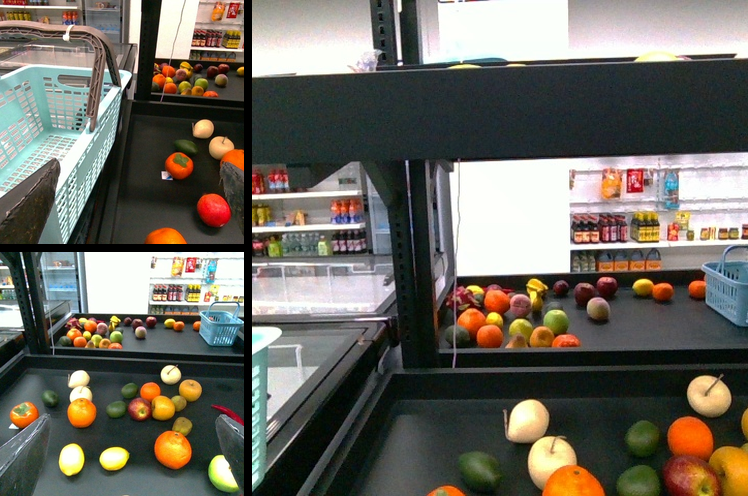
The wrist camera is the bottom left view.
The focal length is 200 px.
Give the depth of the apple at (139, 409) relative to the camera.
0.702 m
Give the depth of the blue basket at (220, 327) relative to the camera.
1.251 m
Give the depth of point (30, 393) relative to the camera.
0.870 m
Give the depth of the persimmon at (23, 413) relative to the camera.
0.658 m
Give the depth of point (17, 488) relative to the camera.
0.071 m
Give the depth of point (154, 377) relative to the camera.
0.984 m
